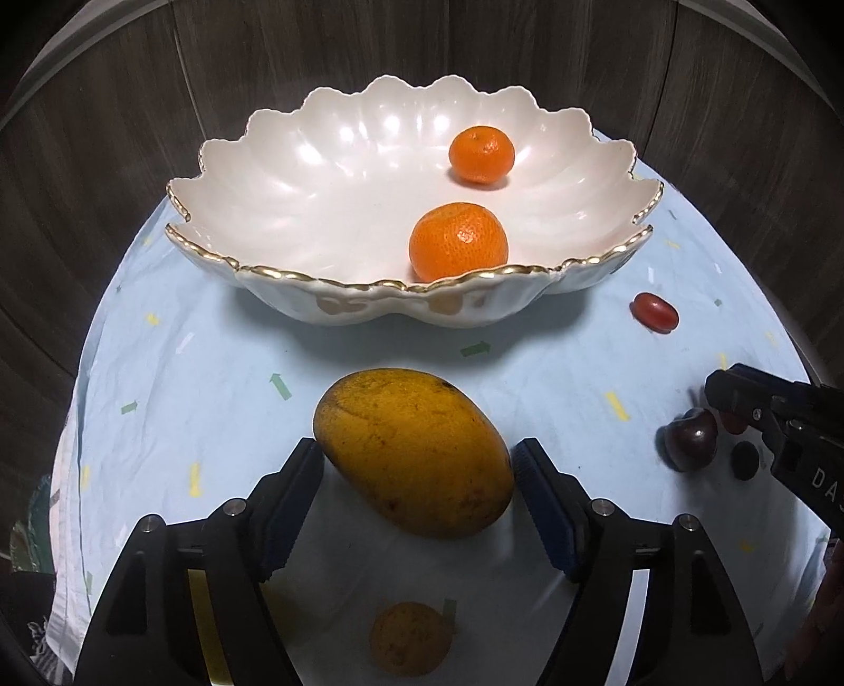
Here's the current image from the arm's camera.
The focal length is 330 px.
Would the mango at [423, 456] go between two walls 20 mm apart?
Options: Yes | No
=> No
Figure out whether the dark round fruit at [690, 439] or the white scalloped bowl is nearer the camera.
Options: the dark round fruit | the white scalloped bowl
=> the dark round fruit
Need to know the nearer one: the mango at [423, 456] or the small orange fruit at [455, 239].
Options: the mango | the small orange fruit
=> the mango
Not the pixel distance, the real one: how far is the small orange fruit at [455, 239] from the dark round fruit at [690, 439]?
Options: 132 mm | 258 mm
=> 132 mm
